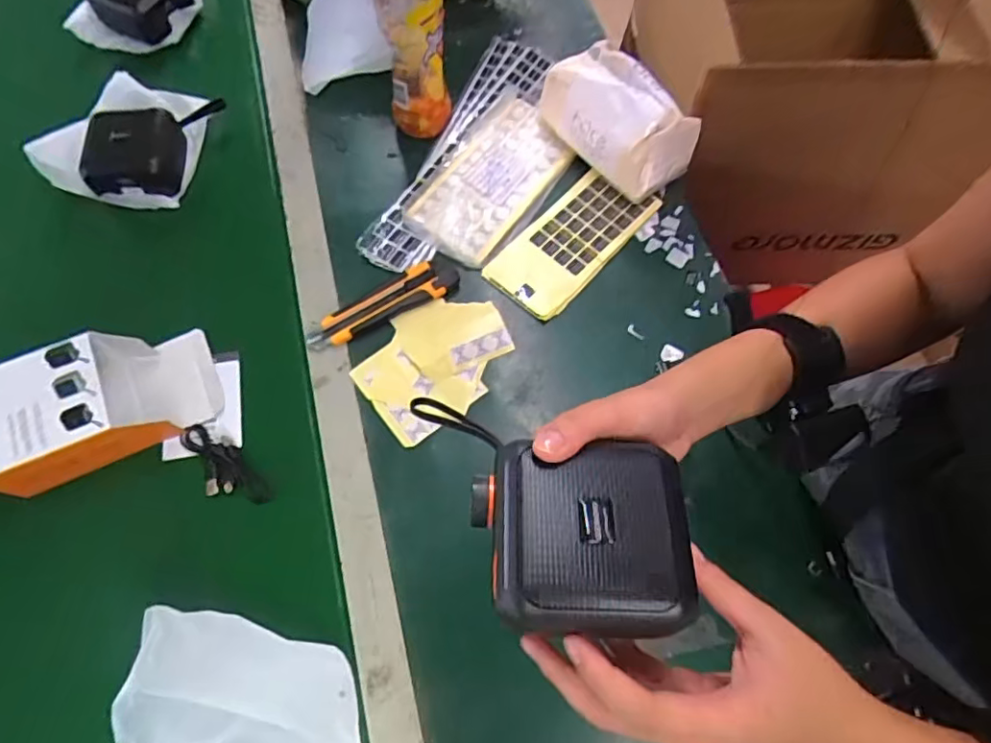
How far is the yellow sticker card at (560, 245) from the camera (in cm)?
62.6
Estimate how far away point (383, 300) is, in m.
0.576
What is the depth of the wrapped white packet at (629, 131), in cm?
63.1
